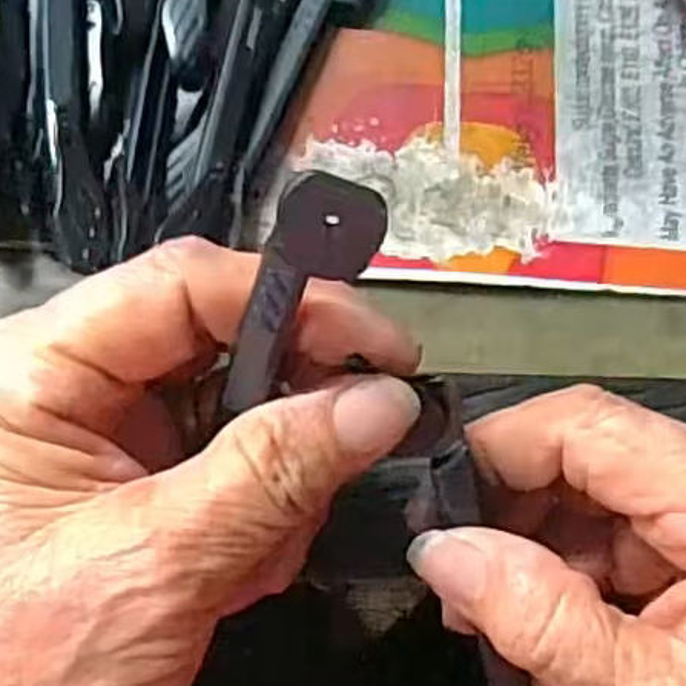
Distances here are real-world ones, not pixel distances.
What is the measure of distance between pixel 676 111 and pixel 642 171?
0.02 meters

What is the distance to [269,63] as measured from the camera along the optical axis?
10.49 inches

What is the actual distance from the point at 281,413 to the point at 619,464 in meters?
0.06

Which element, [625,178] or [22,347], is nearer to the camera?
[22,347]

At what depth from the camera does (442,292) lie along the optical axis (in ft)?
0.86

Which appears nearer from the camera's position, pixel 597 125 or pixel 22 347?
pixel 22 347

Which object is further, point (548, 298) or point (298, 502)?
point (548, 298)

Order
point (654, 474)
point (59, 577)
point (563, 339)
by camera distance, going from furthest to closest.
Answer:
point (563, 339)
point (654, 474)
point (59, 577)

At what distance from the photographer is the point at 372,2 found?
0.923 ft

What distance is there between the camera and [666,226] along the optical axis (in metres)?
0.27

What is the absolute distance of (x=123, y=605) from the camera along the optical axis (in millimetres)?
152

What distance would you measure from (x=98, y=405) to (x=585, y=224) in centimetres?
15.7

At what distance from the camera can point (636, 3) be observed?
0.962 ft

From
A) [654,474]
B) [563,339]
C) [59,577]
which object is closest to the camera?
[59,577]

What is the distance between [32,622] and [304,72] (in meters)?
0.17

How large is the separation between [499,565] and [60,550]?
8.0 centimetres

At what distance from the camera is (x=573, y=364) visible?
26.0 cm

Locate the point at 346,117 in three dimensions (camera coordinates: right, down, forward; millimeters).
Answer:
(1, -60, 273)

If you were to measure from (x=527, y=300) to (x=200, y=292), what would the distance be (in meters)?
0.12

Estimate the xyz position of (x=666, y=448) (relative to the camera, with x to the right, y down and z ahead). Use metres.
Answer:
(0.059, 0.020, 0.172)

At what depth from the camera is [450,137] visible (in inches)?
10.79

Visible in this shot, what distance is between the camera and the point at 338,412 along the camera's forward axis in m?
0.17

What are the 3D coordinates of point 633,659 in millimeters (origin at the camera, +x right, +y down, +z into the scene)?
(54, 59, 169)
